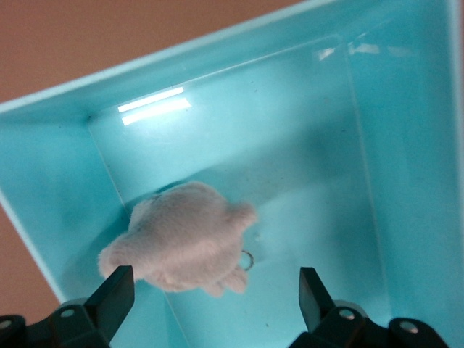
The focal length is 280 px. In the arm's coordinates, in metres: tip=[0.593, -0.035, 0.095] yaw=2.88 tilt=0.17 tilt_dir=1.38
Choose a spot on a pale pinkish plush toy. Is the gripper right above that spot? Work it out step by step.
Pale pinkish plush toy: at (184, 238)
Spot straight below the gripper: (218, 254)
Gap right in the picture ≈ -0.021 m
Gap up in the picture ≈ 0.017 m
Picture right, in the arm's axes = (cos(yaw), sin(yaw)) = (cos(2.88), sin(2.88)) = (-0.966, 0.259)
Picture up, in the arm's axes = (-sin(yaw), cos(yaw)) = (-0.259, -0.966)
Move = gap right · picture right + gap up · picture up = -0.021 · (-0.966, 0.259) + 0.017 · (-0.259, -0.966) = (0.016, -0.022) m
Target = tip + move = (0.593, -0.035) + (0.016, -0.022) = (0.609, -0.057) m
Length of the move = √(0.016² + (-0.022)²) = 0.027 m
Lined up (within 0.02 m)? 0.027 ≥ 0.02, so no
